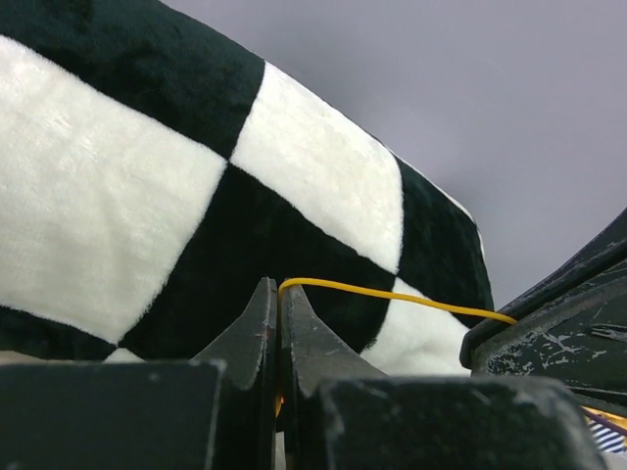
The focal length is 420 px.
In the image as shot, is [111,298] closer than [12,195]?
No

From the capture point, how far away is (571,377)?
0.137 metres

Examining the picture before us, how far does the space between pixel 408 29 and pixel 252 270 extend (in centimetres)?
33.2

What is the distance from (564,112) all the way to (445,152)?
135 mm

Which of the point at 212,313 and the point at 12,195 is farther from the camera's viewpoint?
the point at 212,313

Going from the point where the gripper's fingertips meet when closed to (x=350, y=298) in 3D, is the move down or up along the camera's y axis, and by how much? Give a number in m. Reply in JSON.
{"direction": "down", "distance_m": 0.025}

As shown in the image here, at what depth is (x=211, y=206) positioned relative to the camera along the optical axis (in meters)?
0.245

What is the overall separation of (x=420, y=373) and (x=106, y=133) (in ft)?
0.898

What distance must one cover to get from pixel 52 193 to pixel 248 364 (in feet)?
0.611

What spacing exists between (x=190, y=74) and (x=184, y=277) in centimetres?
13.1

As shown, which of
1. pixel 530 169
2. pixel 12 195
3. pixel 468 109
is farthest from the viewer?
pixel 530 169

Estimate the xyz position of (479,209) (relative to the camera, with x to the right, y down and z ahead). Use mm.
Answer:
(228, -36, 604)

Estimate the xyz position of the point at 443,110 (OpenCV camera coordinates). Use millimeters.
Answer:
(151, -147, 509)

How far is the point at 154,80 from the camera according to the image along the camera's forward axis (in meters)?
0.248

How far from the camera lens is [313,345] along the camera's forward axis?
0.089 m

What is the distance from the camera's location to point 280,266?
27.1 centimetres

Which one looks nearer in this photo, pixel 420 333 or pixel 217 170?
pixel 217 170

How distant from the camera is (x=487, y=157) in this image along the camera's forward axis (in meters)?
0.550

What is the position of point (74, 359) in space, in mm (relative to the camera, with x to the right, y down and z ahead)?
(-165, 86, 278)

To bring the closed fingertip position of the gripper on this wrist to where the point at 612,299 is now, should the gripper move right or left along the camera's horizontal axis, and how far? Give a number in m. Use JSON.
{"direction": "right", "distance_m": 0.099}

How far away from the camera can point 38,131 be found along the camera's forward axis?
0.205 meters

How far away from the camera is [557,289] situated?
0.463 feet

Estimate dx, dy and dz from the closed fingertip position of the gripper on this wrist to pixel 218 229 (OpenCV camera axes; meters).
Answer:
(-0.045, -0.023, 0.100)

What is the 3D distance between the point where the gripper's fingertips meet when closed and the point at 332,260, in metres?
0.147

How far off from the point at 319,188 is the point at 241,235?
0.074 m

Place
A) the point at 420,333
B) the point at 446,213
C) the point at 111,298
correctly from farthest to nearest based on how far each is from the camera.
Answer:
the point at 446,213
the point at 420,333
the point at 111,298

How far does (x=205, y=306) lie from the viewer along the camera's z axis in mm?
262
